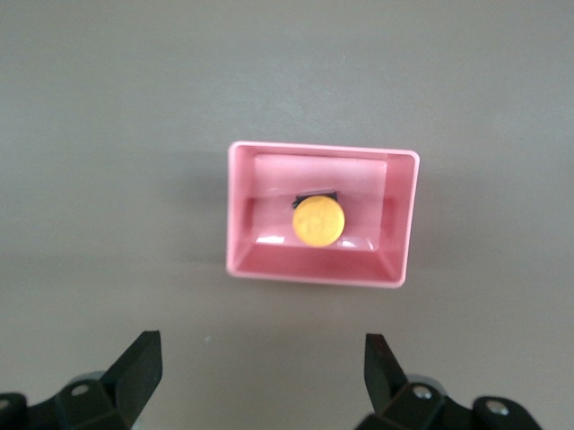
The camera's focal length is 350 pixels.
how far away is the tub near (398,219) from point (494,97)
Tell me briefly.
Straight line: 15.2cm.

Say which is more distant from the camera: the tub near (398,219) or point (456,283). Answer in a sentence.
The farther one is point (456,283).

How far does point (456,283) sit from point (528,257)? Tell me briefly.
7.5cm

Of the two, point (21,406) and point (494,97), which one is farther back? Tell me briefly.
Looks like point (494,97).

Give an estimate of the distance between point (21,406) and point (495,169). Tell me briefly.
roughly 37.6cm

Is point (378,69) less than 45cm away from where the picture was taken? Yes or no?
Yes.

Distance of point (378,69) relative to point (169,88)? Tell me briefly.
About 20.0cm, straight-line.

